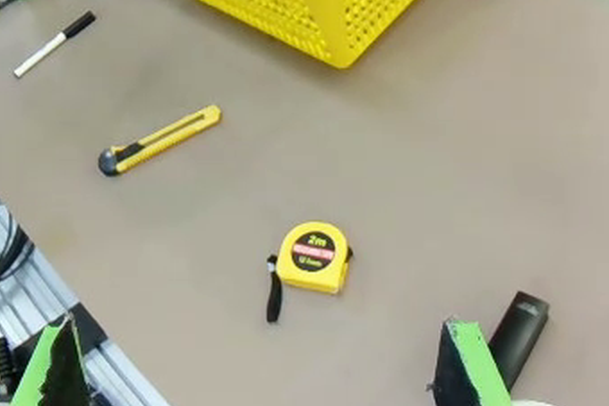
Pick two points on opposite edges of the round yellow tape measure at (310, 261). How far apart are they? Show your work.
Physical span ~ 7.5 cm
Edge pixels: (270, 281), (348, 244)
Span in the image = sqrt((348 - 270)**2 + (281 - 244)**2) = 86 px
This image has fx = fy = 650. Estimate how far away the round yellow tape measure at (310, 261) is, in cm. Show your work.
Depth = focal length * physical span / span in the image = 650 * 7.5 / 86 = 56.7 cm
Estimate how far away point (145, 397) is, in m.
0.681
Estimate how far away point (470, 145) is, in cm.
58.7
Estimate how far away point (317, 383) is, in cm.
49.9
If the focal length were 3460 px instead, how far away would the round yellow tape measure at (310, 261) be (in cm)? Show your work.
Depth = focal length * physical span / span in the image = 3460 * 7.5 / 86 = 301.7 cm
